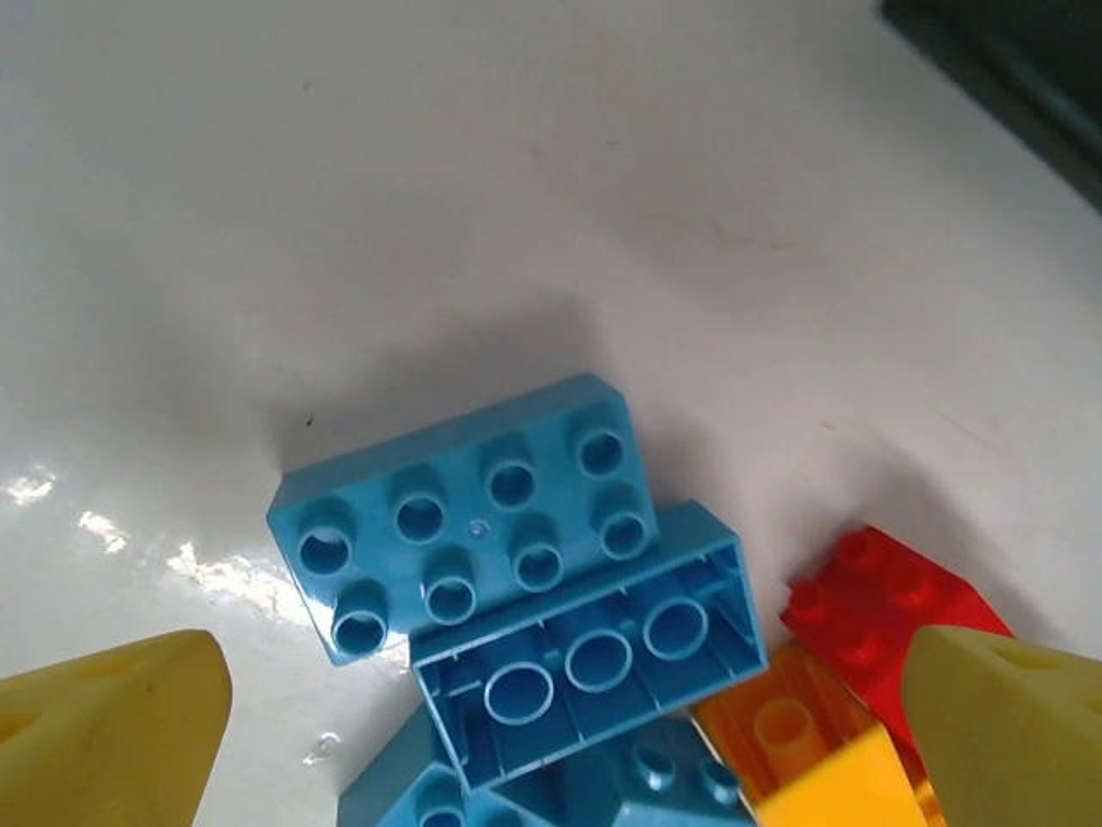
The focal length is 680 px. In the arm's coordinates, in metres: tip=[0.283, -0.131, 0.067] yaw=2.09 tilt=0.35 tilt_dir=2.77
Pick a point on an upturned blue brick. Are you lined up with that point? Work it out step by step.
Upturned blue brick: at (594, 646)
Going straight down, the gripper lands at: (520, 579)
Error right in the image ≈ 0.016 m
Error up in the image ≈ -0.019 m
Image right, in the arm's axes = (cos(yaw), sin(yaw)) = (cos(2.09), sin(2.09)) = (-0.496, 0.868)
Image up, in the arm's axes = (-sin(yaw), cos(yaw)) = (-0.868, -0.496)
Move = error right × image right + error up × image up = 0.016 × (-0.496, 0.868) + (-0.019) × (-0.868, -0.496) = (0.009, 0.023) m
Target = tip + move = (0.283, -0.131) + (0.009, 0.023) = (0.292, -0.108) m
Distance to move = √(0.009² + 0.023²) = 0.025 m
Lined up (within 0.02 m)? 0.025 ≥ 0.02, so no
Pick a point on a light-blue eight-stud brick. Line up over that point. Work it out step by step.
Light-blue eight-stud brick: at (474, 526)
Going straight down, the gripper lands at: (520, 579)
Error right in the image ≈ -0.007 m
Error up in the image ≈ 0.010 m
Image right, in the arm's axes = (cos(yaw), sin(yaw)) = (cos(2.09), sin(2.09)) = (-0.496, 0.868)
Image up, in the arm's axes = (-sin(yaw), cos(yaw)) = (-0.868, -0.496)
Move = error right × image right + error up × image up = -0.007 × (-0.496, 0.868) + 0.010 × (-0.868, -0.496) = (-0.005, -0.011) m
Target = tip + move = (0.283, -0.131) + (-0.005, -0.011) = (0.278, -0.142) m
Distance to move = √((-0.005)² + (-0.011)²) = 0.012 m
Lined up already (within 0.02 m)? 0.012 < 0.02, so yes
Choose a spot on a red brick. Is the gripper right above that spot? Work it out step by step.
Red brick: at (887, 603)
Going straight down, the gripper lands at: (520, 579)
Error right in the image ≈ 0.078 m
Error up in the image ≈ -0.017 m
Image right, in the arm's axes = (cos(yaw), sin(yaw)) = (cos(2.09), sin(2.09)) = (-0.496, 0.868)
Image up, in the arm's axes = (-sin(yaw), cos(yaw)) = (-0.868, -0.496)
Move = error right × image right + error up × image up = 0.078 × (-0.496, 0.868) + (-0.017) × (-0.868, -0.496) = (-0.024, 0.076) m
Target = tip + move = (0.283, -0.131) + (-0.024, 0.076) = (0.259, -0.055) m
Distance to move = √((-0.024)² + 0.076²) = 0.080 m
Lined up (within 0.02 m)? 0.080 ≥ 0.02, so no
